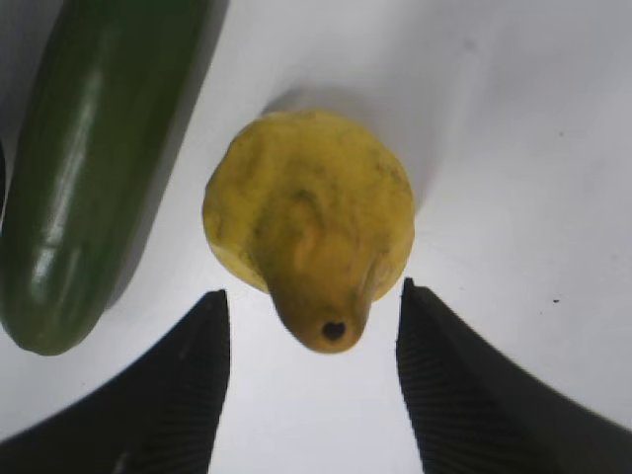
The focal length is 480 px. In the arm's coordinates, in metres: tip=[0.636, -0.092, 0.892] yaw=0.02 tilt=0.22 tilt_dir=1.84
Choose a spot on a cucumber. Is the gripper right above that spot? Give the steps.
Cucumber: at (119, 56)
Spot straight below the gripper: (313, 319)
Gap right in the picture ≈ -0.068 m
Gap up in the picture ≈ 0.068 m
Picture right, in the arm's axes = (cos(yaw), sin(yaw)) = (cos(0.02), sin(0.02)) = (1.000, 0.020)
Picture up, in the arm's axes = (-sin(yaw), cos(yaw)) = (-0.020, 1.000)
Move = gap right × picture right + gap up × picture up = -0.068 × (1.000, 0.020) + 0.068 × (-0.020, 1.000) = (-0.069, 0.067) m
New position = tip + move = (0.636, -0.092) + (-0.069, 0.067) = (0.567, -0.025) m
Length of the move = √((-0.069)² + 0.067²) = 0.096 m
Lined up (within 0.02 m)? 0.096 ≥ 0.02, so no
